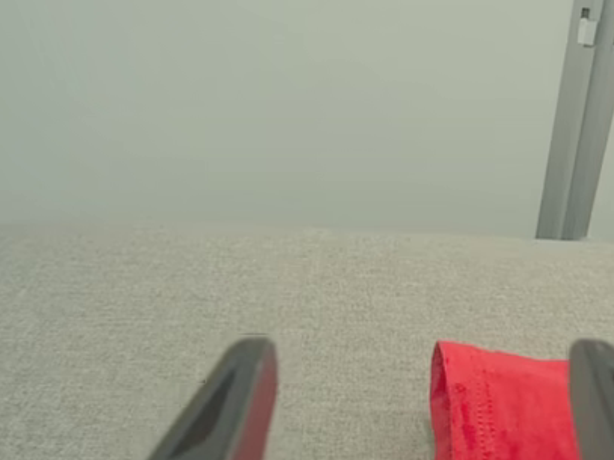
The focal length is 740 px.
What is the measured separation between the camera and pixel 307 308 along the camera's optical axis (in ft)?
1.355

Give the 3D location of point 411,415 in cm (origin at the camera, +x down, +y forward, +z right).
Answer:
(8.4, 32.2, 4.7)

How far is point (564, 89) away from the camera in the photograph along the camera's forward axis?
31.69 inches

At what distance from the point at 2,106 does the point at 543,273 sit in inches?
25.03

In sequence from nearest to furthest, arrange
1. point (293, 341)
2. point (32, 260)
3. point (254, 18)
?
point (293, 341), point (32, 260), point (254, 18)

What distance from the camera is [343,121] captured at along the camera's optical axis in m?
0.831

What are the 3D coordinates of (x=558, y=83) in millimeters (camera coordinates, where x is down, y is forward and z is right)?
(-160, 802, 276)

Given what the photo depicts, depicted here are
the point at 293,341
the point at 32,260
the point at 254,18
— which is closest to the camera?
the point at 293,341

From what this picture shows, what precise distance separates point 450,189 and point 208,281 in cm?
46.7

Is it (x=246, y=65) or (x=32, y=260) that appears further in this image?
(x=246, y=65)

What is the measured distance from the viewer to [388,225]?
34.24 inches

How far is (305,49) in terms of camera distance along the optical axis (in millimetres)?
806

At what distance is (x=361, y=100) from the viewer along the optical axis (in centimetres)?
82.1

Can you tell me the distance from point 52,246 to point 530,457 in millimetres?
360

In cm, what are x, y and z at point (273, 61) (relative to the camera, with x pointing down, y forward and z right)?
(-17.6, 81.4, -3.2)

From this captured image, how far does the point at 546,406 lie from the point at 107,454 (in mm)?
178

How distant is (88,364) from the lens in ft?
1.194

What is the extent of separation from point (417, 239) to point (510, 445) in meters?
0.273

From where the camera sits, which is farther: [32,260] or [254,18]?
[254,18]

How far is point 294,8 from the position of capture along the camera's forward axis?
0.794m

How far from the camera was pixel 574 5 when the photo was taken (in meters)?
0.773

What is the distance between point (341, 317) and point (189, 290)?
0.094m
